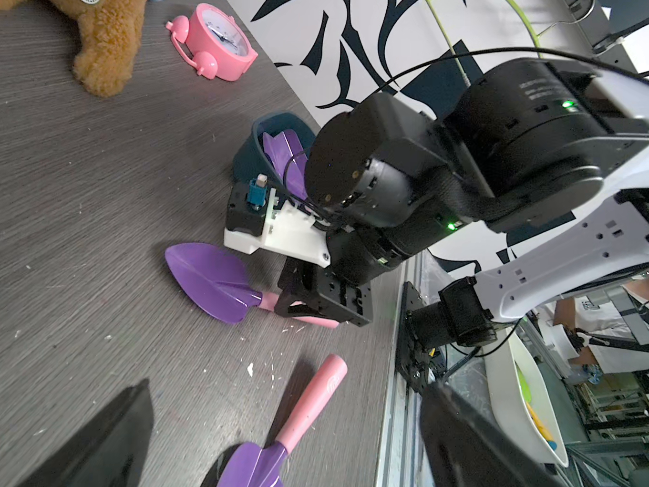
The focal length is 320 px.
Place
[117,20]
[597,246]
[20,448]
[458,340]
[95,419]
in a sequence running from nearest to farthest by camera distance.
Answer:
[95,419] → [20,448] → [117,20] → [597,246] → [458,340]

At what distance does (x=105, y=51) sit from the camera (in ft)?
0.895

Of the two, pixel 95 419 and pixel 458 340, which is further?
pixel 458 340

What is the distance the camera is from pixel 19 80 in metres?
0.234

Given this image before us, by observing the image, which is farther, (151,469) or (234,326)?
(234,326)

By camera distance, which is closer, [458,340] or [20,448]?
[20,448]

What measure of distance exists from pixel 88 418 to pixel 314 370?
22.9 centimetres

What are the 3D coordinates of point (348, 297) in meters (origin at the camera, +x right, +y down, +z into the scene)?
(0.018, 0.042, 0.280)

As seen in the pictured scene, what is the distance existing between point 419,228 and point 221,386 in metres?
0.204

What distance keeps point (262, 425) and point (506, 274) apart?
0.369 meters

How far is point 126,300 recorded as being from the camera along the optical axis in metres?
0.238

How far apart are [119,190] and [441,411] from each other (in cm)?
29.7

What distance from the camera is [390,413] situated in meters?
0.450

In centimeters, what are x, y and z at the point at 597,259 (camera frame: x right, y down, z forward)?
(28.6, 1.5, 38.9)

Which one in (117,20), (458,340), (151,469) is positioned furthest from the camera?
(458,340)

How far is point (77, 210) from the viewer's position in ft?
0.767

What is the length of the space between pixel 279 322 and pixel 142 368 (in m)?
0.158

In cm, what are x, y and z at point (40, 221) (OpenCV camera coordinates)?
(-21.2, -1.5, 21.0)

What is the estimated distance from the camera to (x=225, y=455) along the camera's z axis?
25.5 centimetres

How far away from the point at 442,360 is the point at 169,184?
1.719 feet

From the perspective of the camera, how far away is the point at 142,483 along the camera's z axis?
20.4 cm

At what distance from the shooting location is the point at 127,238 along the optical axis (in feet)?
0.849

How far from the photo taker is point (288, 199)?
0.271 metres
